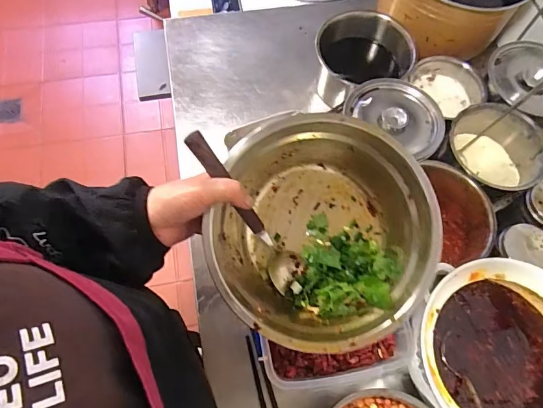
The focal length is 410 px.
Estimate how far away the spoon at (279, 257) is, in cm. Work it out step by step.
Opposite edges: (197, 131), (299, 292)
Actual span across the line of sight ≈ 18.4 cm
Span in pixels = √((299 − 197)² + (292 − 131)²) = 191 px
Depth = focal length × actual span ÷ span in pixels = 410 × 18.4 ÷ 191 = 39.5 cm
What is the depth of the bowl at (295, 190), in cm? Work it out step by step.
Opposite edges: (202, 233), (442, 233)
Actual span across the line of sight ≈ 23.3 cm
Span in pixels = 442 − 202 = 240 px
Depth = focal length × actual span ÷ span in pixels = 410 × 23.3 ÷ 240 = 39.8 cm
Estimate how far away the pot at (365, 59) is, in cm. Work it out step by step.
Opposite edges: (316, 54), (416, 54)
Actual span across the line of sight ≈ 15.9 cm
Span in pixels = 416 − 316 = 100 px
Depth = focal length × actual span ÷ span in pixels = 410 × 15.9 ÷ 100 = 65.2 cm
